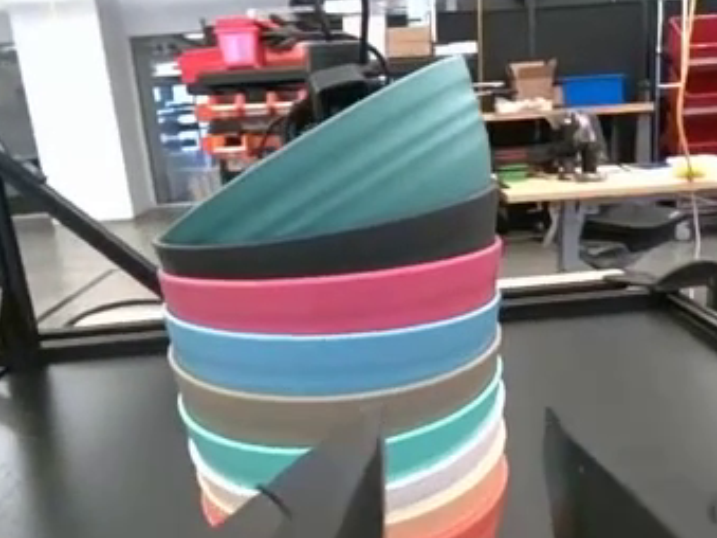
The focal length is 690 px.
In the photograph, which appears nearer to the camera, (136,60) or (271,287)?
(271,287)

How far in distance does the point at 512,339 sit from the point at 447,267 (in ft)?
1.518

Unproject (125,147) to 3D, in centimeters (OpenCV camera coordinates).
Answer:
(-172.4, -89.6, 528.7)

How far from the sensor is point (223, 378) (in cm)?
25.0

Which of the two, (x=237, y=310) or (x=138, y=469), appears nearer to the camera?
(x=237, y=310)

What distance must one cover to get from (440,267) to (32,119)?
5.609 meters

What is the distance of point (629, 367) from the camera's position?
591mm

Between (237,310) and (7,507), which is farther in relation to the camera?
(7,507)

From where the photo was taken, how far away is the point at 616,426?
19.33 inches

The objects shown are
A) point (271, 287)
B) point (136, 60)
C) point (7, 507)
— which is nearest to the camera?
point (271, 287)

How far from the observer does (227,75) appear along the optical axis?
7.235 ft

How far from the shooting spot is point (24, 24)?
5.070m

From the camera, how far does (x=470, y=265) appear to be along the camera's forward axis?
256mm

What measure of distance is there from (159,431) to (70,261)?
416.2 cm

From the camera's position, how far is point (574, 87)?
3865 millimetres

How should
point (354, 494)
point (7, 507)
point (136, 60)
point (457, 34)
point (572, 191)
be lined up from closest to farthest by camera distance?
point (354, 494), point (7, 507), point (572, 191), point (457, 34), point (136, 60)

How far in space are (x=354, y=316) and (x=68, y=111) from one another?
18.027 feet

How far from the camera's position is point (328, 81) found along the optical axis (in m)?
0.595

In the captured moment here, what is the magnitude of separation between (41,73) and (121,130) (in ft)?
2.144

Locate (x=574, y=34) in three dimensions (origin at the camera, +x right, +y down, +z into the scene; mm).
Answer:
(1260, -1356, 4035)

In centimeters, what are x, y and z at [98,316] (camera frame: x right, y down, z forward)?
(-32.2, 6.0, 87.1)

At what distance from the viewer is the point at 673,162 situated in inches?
96.22

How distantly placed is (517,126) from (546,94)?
0.293 metres
